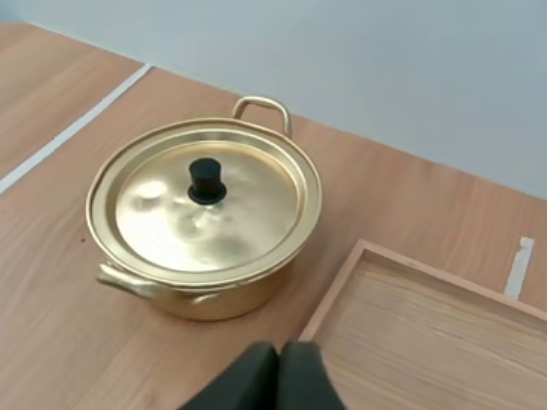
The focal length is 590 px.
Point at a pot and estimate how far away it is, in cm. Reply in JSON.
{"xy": [204, 280], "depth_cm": 37.7}
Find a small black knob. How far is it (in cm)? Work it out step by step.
Location: (207, 180)
Edge pixels: (207, 158), (207, 205)
Span in pixels = 205 − 158 = 47 px
Real span ≈ 3.3 cm
Depth = focal length × real span ÷ span in pixels = 590 × 3.3 ÷ 47 = 41.4 cm
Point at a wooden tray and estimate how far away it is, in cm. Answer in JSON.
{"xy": [513, 391], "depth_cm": 40.9}
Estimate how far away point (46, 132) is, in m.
0.57
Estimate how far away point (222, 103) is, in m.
0.62
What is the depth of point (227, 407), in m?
0.08
